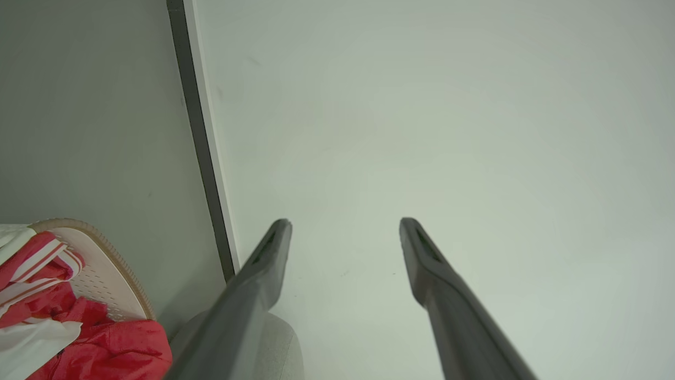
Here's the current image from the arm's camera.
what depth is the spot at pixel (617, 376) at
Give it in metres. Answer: 0.916 metres.
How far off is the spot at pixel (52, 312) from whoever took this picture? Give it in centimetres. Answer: 33.1 centimetres.
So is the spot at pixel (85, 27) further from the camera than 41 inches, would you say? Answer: No.
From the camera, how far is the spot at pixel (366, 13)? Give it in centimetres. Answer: 59.6 centimetres.
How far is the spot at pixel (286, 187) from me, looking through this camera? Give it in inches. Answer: 30.6 inches.
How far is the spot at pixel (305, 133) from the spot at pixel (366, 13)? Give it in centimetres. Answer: 29.9 centimetres.
